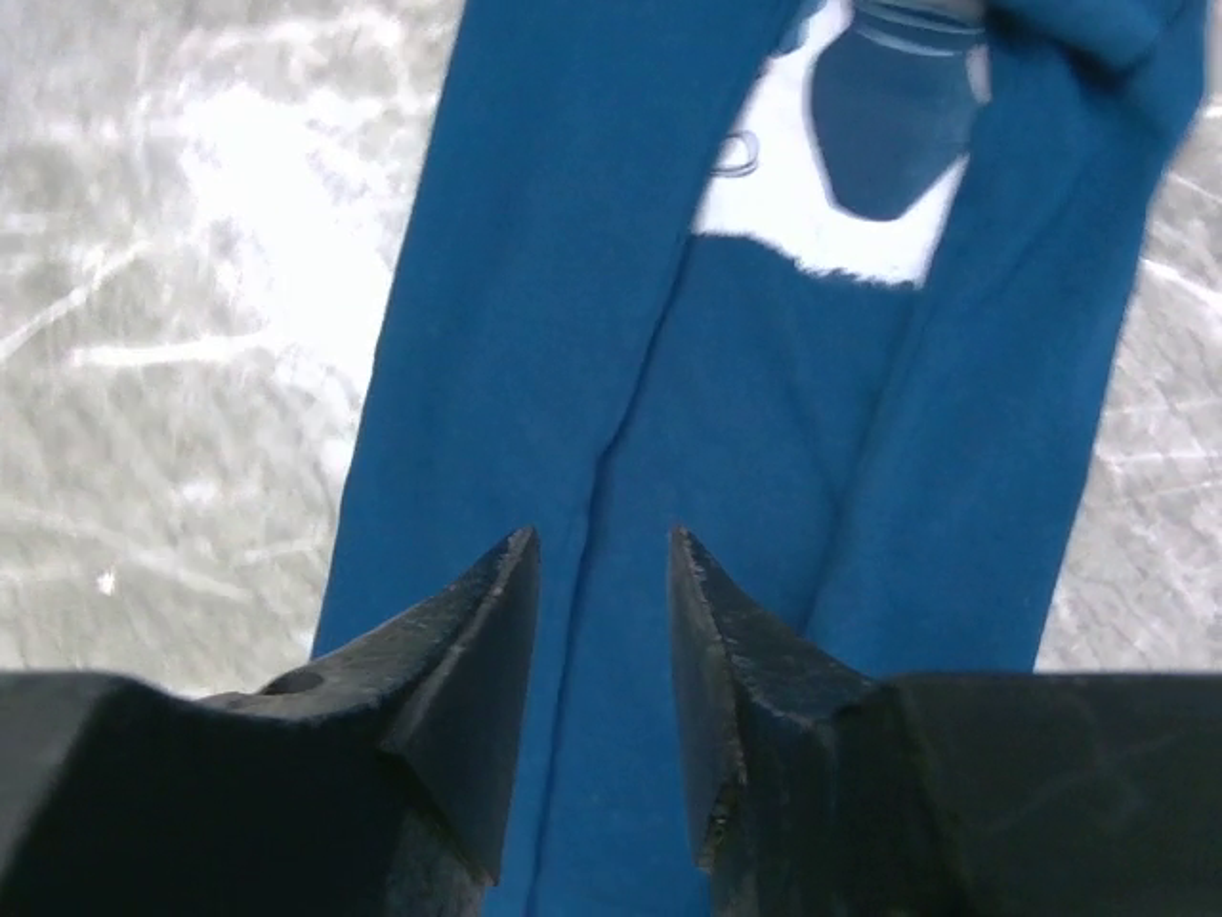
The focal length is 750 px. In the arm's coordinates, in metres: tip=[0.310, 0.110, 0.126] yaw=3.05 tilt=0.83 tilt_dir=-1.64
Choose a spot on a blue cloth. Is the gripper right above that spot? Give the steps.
Blue cloth: pixel (604, 373)
Going straight down, the gripper lands at: (622, 493)
Error right in the picture ~ -0.006 m
Error up in the picture ~ 0.042 m
Picture right, in the arm's axes = (cos(yaw), sin(yaw)) = (cos(3.05), sin(3.05)) = (-0.996, 0.091)
Picture up, in the arm's axes = (-sin(yaw), cos(yaw)) = (-0.091, -0.996)
Move = error right * picture right + error up * picture up = -0.006 * (-0.996, 0.091) + 0.042 * (-0.091, -0.996) = (0.002, -0.042) m
Target = tip + move = (0.310, 0.110) + (0.002, -0.042) = (0.312, 0.068) m
Distance to move = sqrt(0.002**2 + (-0.042)**2) = 0.042 m
Lined up (within 0.02 m)? 0.042 >= 0.02, so no
